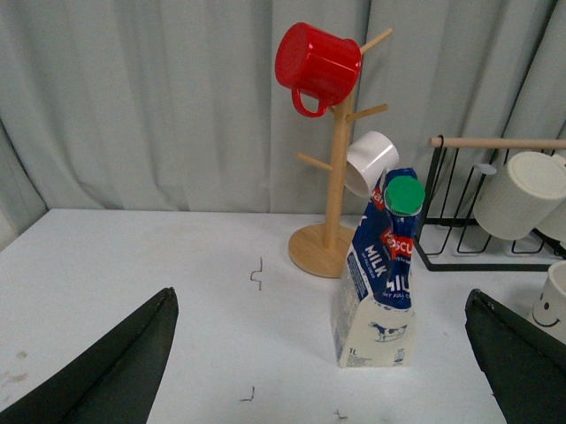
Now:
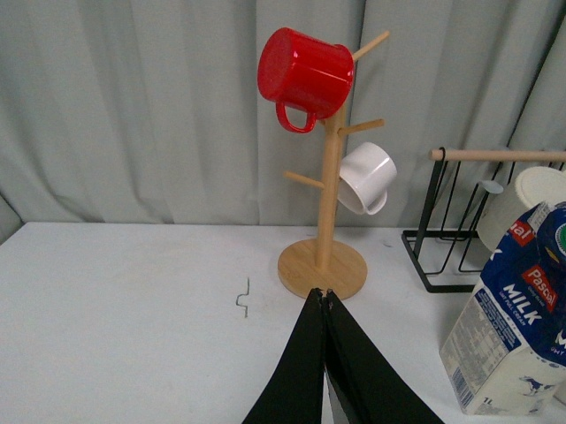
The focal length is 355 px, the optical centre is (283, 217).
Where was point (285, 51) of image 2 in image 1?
[301, 43]
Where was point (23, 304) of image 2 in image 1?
[54, 278]
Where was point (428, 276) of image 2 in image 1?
[429, 256]
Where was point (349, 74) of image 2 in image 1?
[357, 65]
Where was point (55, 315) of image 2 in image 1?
[84, 288]
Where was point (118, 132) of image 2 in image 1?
[143, 121]
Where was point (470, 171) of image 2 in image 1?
[468, 161]
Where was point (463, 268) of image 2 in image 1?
[461, 249]
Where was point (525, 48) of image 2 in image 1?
[516, 45]
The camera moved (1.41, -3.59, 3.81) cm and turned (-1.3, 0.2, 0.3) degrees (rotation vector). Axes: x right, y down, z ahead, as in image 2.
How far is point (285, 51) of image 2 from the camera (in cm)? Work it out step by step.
In image 1: (301, 43)
Lens distortion: small
Without the rotation = (301, 43) rotated by (1.3, -0.2, -0.3) degrees = (299, 33)
Shift in y = 33 - 51 = -18 px
Pixels from centre = 33 - 217 = -184 px
Depth = (focal length × move down - pixels from centre × move ahead) / shift = (355 × (-3.59) - (-184) × 3.81) / (-18) = (-1274.45 - (-701.04)) / (-18) = -573.41 / (-18) = 31.9 cm
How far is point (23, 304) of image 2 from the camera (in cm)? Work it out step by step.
In image 1: (54, 278)
Lens distortion: small
Without the rotation = (54, 278) rotated by (1.3, -0.2, -0.3) degrees = (53, 271)
Shift in y = 271 - 304 = -33 px
Pixels from centre = 271 - 217 = 54 px
Depth = (focal length × move down - pixels from centre × move ahead) / shift = (355 × (-3.59) - 54 × 3.81) / (-33) = (-1274.45 - 205.74) / (-33) = -1480.19 / (-33) = 44.9 cm
